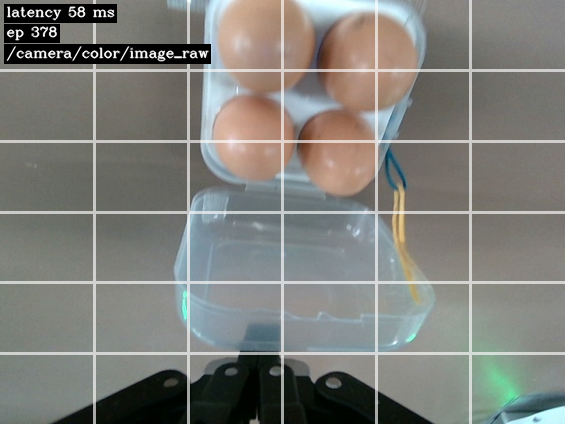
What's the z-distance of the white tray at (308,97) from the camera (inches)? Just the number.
7.1

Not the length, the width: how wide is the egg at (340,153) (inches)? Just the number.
1.7

